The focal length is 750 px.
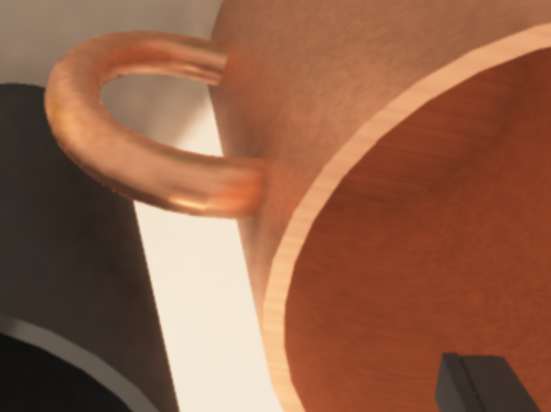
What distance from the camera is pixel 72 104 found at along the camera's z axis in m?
0.121

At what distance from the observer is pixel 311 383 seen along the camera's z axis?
0.135m

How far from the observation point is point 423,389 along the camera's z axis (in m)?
0.159

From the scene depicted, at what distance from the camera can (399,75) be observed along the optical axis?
9.9 cm

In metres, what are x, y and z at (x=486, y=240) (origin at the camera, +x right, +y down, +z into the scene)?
(0.052, 0.008, 0.197)

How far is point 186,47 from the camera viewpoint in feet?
0.543

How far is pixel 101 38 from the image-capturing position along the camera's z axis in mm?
151

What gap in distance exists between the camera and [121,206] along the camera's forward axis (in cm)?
16.2

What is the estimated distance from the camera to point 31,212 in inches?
4.96
